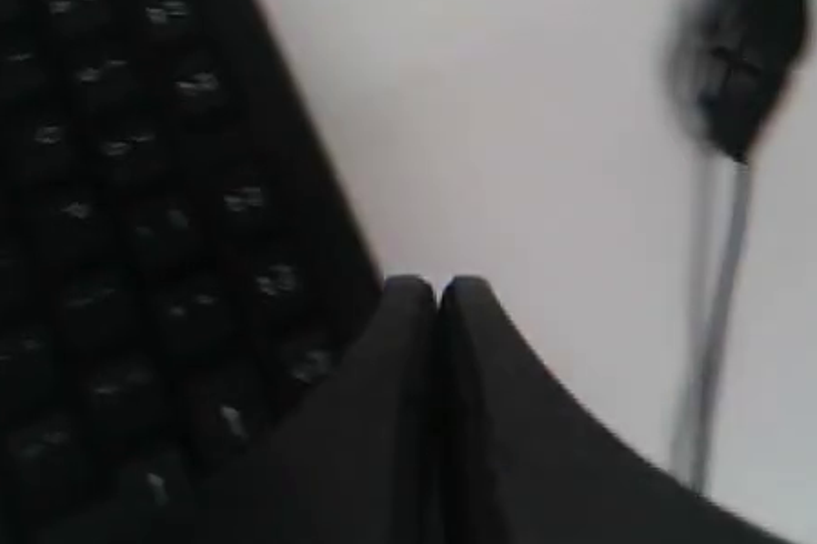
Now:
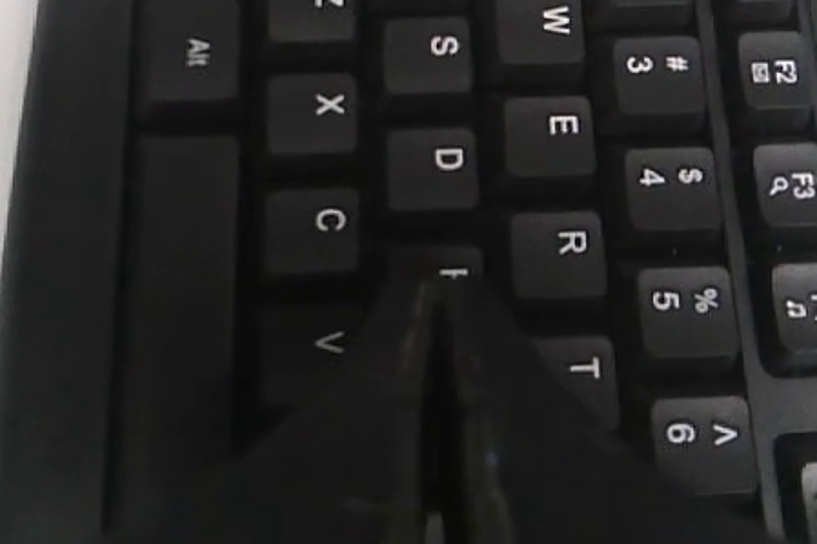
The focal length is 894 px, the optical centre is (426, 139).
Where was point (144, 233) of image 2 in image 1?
out of view
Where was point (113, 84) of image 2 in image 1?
out of view
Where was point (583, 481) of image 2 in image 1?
on the gripper
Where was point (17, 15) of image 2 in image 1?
out of view
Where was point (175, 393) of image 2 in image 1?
out of view
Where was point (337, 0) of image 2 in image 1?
out of view
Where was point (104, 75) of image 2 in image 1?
out of view
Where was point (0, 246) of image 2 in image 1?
out of view
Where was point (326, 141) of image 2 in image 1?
out of view
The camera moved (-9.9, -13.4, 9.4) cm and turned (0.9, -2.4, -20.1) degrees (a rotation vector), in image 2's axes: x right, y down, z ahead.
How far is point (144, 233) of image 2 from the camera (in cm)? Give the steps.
Same point in image 1: out of view, so can't triangulate
Depth by eye ≈ 14.2 cm
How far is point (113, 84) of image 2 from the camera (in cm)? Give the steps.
Same point in image 1: out of view, so can't triangulate
Depth by eye ≈ 15.0 cm
